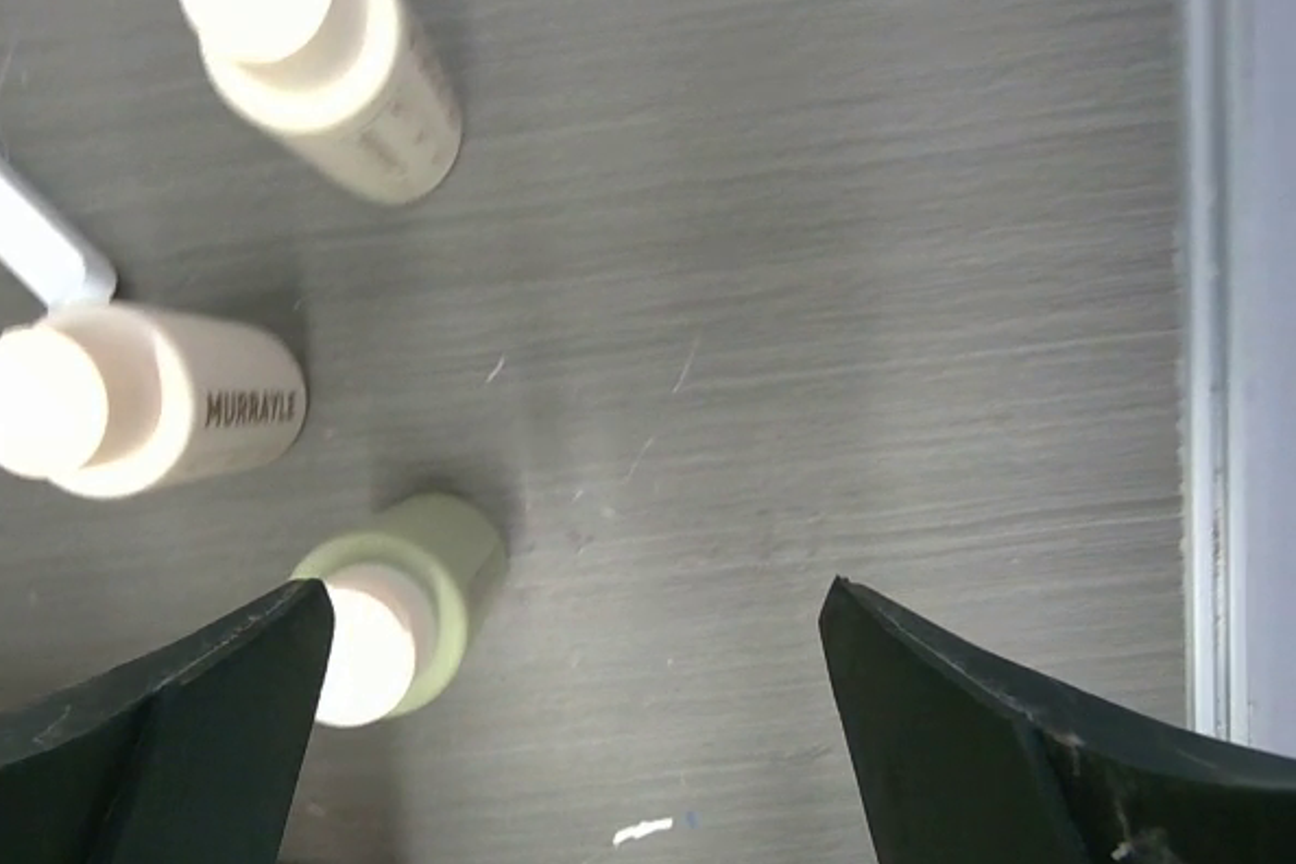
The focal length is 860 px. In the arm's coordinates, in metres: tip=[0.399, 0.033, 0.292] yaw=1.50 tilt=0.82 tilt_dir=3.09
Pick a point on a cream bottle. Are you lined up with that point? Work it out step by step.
Cream bottle: at (315, 49)
Going straight down, the gripper lands at: (593, 501)
Offset right in the picture ~ -0.084 m
Offset up in the picture ~ 0.148 m
Picture right, in the arm's axes = (cos(yaw), sin(yaw)) = (cos(1.50), sin(1.50)) = (0.071, 0.997)
Picture up, in the arm's axes = (-sin(yaw), cos(yaw)) = (-0.997, 0.071)
Move = offset right * picture right + offset up * picture up = -0.084 * (0.071, 0.997) + 0.148 * (-0.997, 0.071) = (-0.154, -0.073) m
Target = tip + move = (0.399, 0.033) + (-0.154, -0.073) = (0.245, -0.040) m
Length of the move = sqrt((-0.154)**2 + (-0.073)**2) = 0.170 m
Lined up (within 0.02 m)? 0.170 >= 0.02, so no
